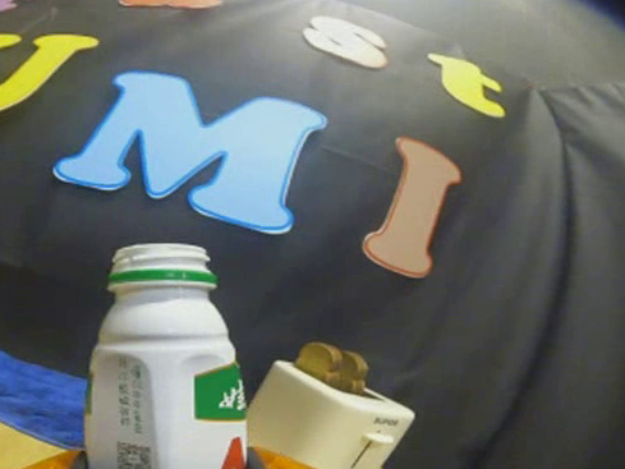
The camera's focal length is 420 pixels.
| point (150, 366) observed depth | 10.8 cm |
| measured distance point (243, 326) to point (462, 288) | 41.0 cm |
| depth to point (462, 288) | 74.0 cm |
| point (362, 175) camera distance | 70.8 cm |
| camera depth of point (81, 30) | 63.9 cm |
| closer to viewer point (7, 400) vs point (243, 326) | point (7, 400) |
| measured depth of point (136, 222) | 59.0 cm |
